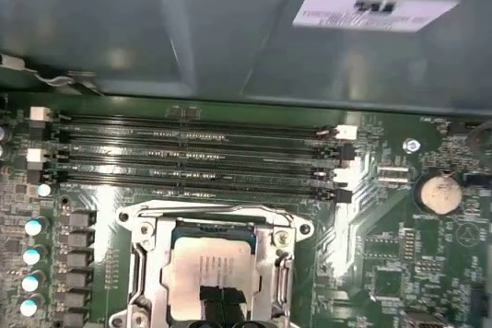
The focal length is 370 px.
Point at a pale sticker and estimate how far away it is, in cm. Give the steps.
Position in the image: (325, 8)
Edges: (300, 8), (439, 15)
Size in the image = sqrt((439 - 300)^2 + (15 - 8)^2) = 139 px
Real size: about 3.0 cm
Distance = focal length * real size / size in the image = 370 * 3.0 / 139 = 8.0 cm
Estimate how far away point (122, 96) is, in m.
0.19
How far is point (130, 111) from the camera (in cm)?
19.3
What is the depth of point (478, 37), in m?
0.09
